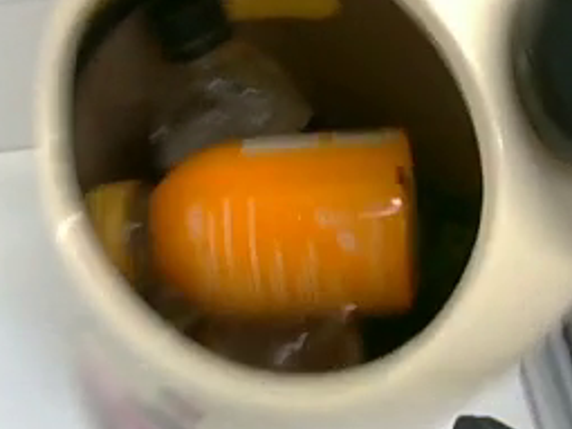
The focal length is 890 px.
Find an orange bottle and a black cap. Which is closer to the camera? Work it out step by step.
Orange bottle: pixel (286, 225), depth ~ 27.3 cm
Black cap: pixel (187, 16), depth ~ 31.4 cm
Compare the depths: 27.3 < 31.4
Closer to the camera: orange bottle
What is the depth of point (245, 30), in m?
0.338
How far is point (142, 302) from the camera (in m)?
0.293
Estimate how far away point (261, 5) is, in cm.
32.4
